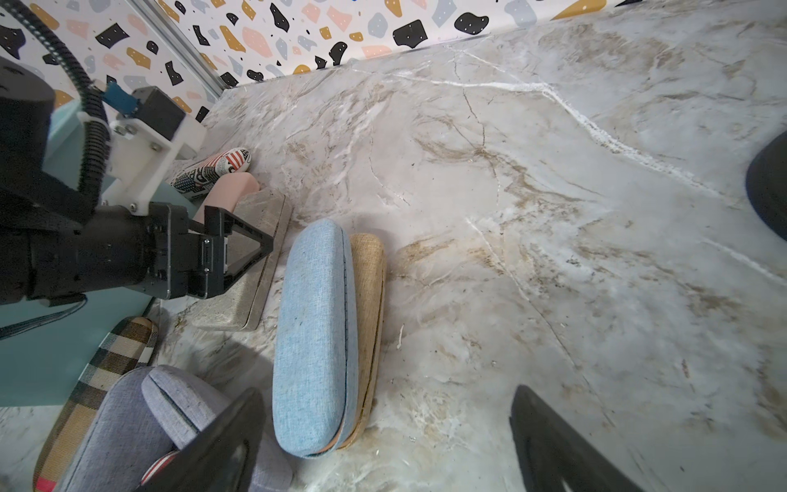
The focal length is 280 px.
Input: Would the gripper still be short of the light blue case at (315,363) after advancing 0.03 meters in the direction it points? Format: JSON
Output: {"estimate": true}
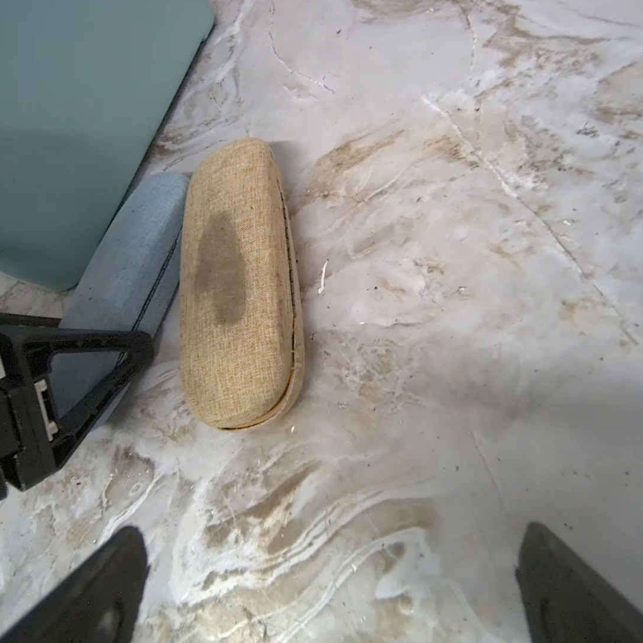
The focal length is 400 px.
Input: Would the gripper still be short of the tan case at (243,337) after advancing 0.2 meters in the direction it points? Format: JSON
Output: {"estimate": false}
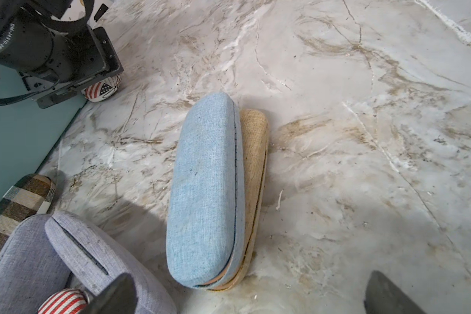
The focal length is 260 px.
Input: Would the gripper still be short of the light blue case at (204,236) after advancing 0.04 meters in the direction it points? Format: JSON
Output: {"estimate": true}
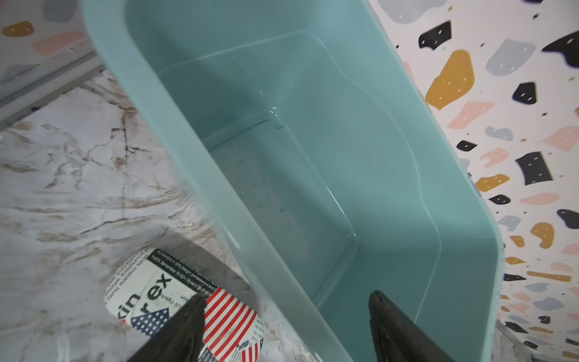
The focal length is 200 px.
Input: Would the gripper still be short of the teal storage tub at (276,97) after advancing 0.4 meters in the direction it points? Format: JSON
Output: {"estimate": false}
